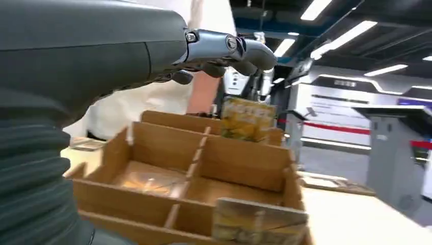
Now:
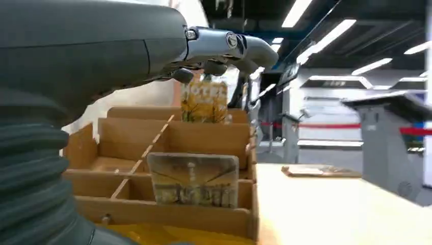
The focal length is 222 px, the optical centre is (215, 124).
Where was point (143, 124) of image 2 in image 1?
[179, 134]
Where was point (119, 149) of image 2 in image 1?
[152, 156]
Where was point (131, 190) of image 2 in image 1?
[180, 215]
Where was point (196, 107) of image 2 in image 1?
[237, 125]
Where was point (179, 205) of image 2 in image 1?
[235, 243]
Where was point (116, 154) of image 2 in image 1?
[149, 160]
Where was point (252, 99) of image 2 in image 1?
[263, 93]
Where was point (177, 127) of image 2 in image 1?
[217, 143]
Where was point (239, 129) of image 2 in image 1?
[278, 152]
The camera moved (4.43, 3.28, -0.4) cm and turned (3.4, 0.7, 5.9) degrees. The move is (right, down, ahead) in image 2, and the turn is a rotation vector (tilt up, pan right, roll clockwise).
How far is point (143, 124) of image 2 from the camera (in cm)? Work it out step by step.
In image 1: (179, 134)
Lens distortion: small
Without the rotation = (179, 134) rotated by (-3.4, -0.7, -5.9) degrees = (178, 151)
Parallax in x = 178 - 143 = 35 px
Pixels from centre = 178 - 215 = -37 px
Depth = (focal length * move right - pixels from centre * move ahead) / parallax = (222 * 4.43 - (-37) * (-0.4)) / 35 = (983.46 - 14.8) / 35 = 968.66 / 35 = 27.7 cm
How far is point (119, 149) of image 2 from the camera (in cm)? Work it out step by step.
In image 1: (152, 156)
Lens distortion: small
Without the rotation = (152, 156) rotated by (-3.4, -0.7, -5.9) degrees = (153, 176)
Parallax in x = 153 - 119 = 34 px
Pixels from centre = 153 - 215 = -62 px
Depth = (focal length * move right - pixels from centre * move ahead) / parallax = (222 * 4.43 - (-62) * (-0.4)) / 34 = (983.46 - 24.8) / 34 = 958.66 / 34 = 28.2 cm
